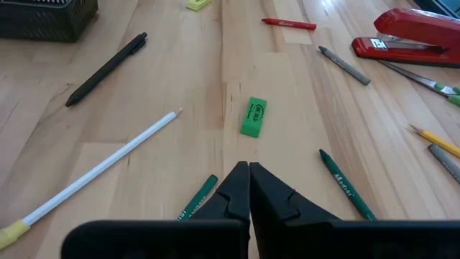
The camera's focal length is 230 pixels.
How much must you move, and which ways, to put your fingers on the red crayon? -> right 8.4 centimeters, then up 8.4 centimeters, then forward 30.9 centimeters
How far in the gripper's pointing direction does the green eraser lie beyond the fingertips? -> 14.1 centimeters
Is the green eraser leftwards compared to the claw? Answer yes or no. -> no
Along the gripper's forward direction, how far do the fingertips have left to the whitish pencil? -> 8.1 centimeters
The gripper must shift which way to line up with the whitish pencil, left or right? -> left
